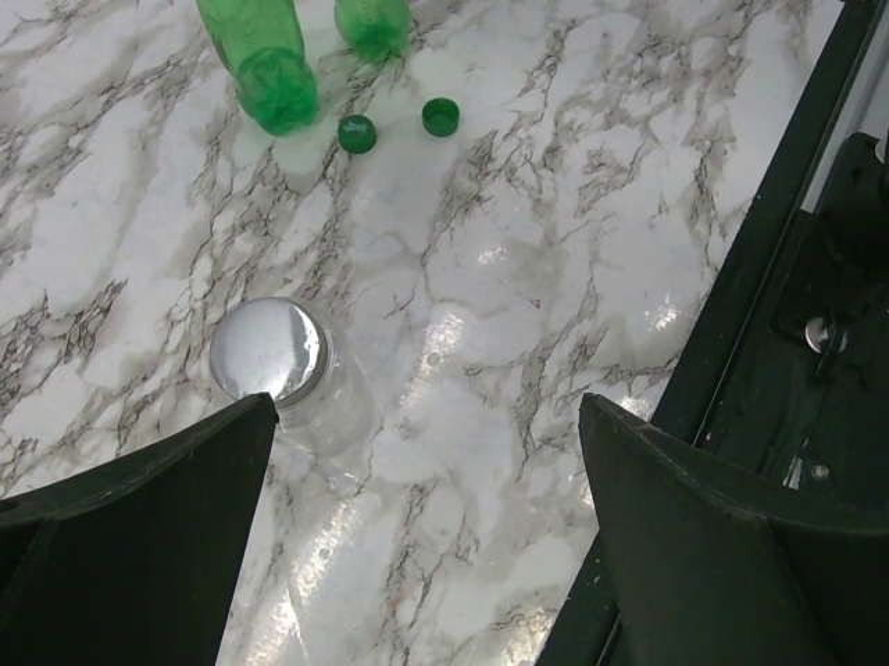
quick one: does the green bottle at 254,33 have to move left or right to line up with the gripper?

right

To line up with the dark green cap at 356,132, does the gripper go right or left?

left

